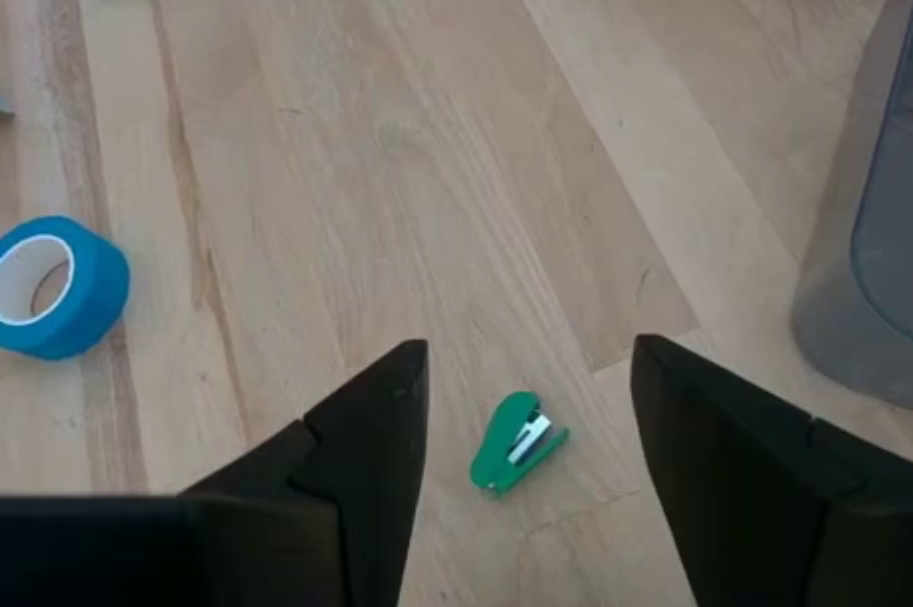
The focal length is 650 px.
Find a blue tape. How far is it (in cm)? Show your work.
Pixel: (52, 336)
Edges: (18, 351), (80, 226)
Size in the image = sqrt((80 - 18)^2 + (351 - 226)^2) = 140 px
Physical size ≈ 5.9 cm
Distance from the camera = focal length * physical size / size in the image = 650 * 5.9 / 140 = 27.4 cm
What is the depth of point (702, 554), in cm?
8.1
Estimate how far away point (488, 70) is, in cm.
32.2
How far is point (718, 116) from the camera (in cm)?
29.3
